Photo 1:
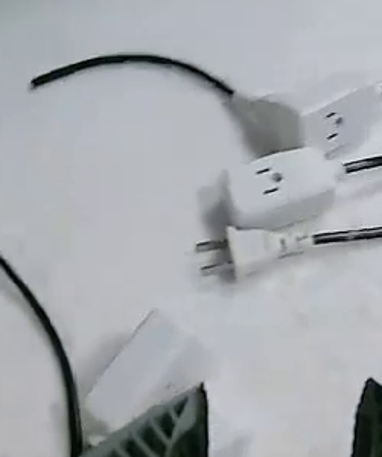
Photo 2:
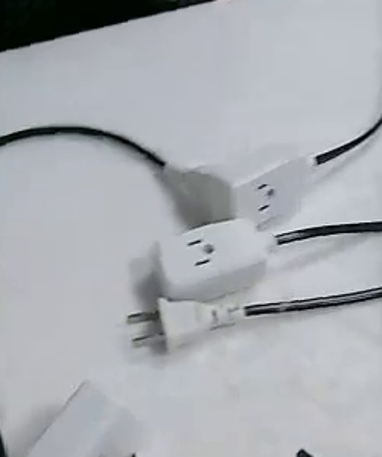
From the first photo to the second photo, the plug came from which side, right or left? Right
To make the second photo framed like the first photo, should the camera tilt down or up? Down
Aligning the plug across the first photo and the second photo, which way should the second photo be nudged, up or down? Up
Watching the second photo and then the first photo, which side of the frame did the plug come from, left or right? Left
